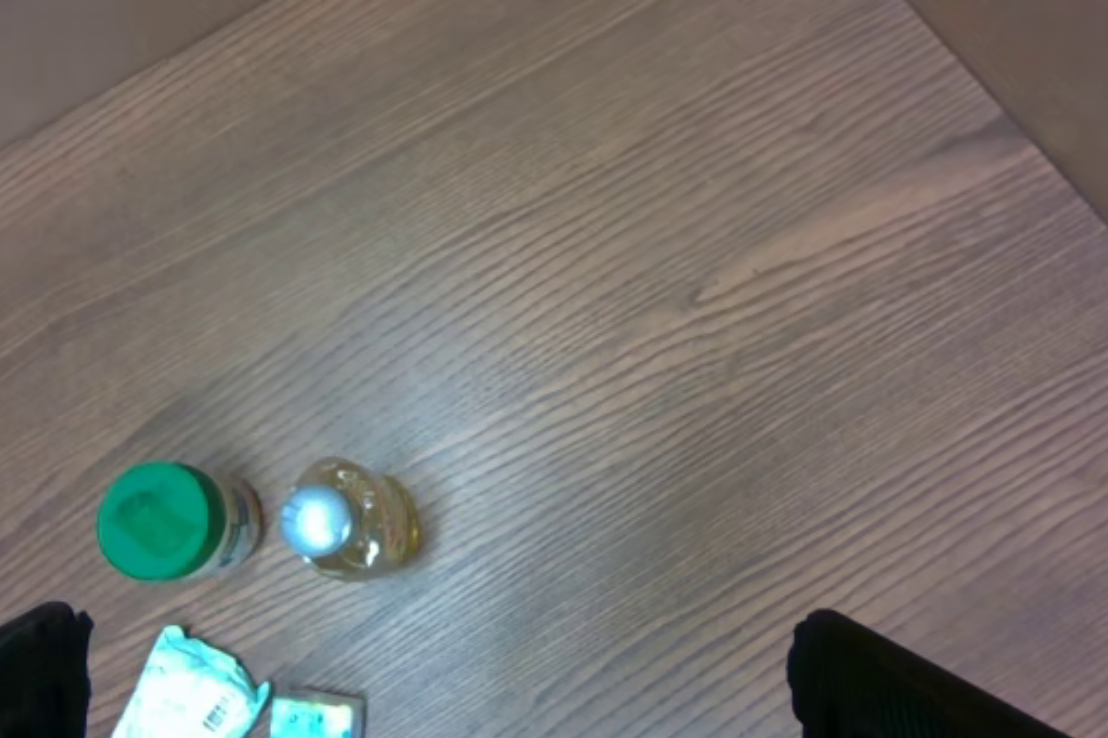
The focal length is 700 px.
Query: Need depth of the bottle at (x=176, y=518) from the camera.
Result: Looks like 38.6 cm.
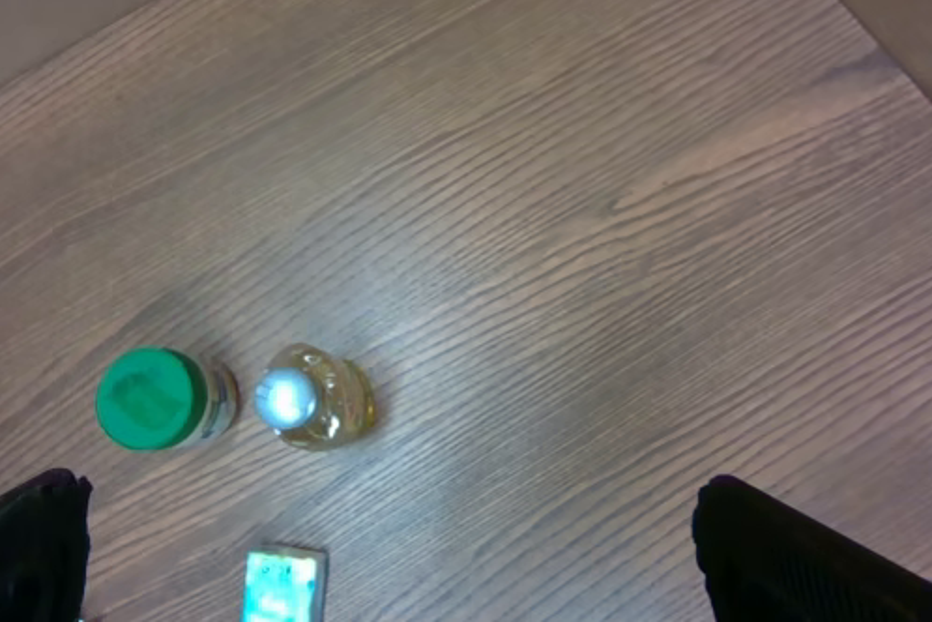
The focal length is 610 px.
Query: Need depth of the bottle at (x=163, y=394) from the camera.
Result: Looks like 38.7 cm.
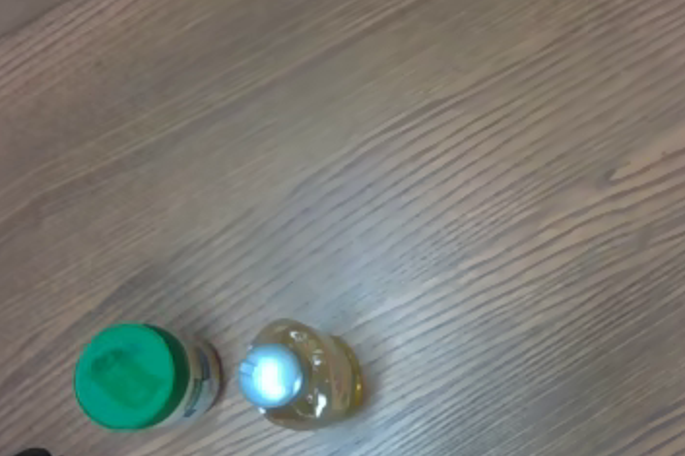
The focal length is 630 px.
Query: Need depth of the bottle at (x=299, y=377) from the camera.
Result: Looks like 36.6 cm.
